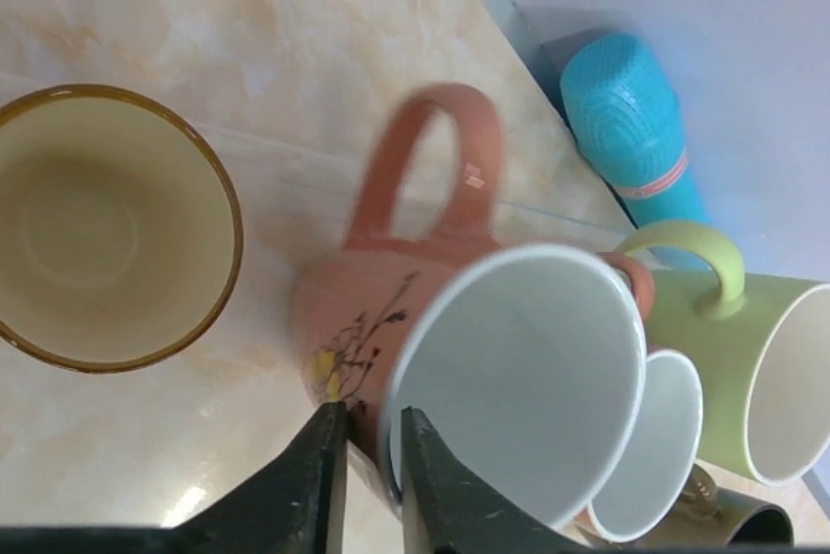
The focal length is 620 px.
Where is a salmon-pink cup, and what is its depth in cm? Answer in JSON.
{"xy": [534, 339], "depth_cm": 17.3}
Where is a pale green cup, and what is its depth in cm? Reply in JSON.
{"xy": [766, 329], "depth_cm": 21.8}
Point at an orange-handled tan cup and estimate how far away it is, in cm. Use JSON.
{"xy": [92, 211], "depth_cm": 18.3}
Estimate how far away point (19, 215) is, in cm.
17.0
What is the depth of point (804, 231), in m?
0.301
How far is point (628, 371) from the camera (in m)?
0.160
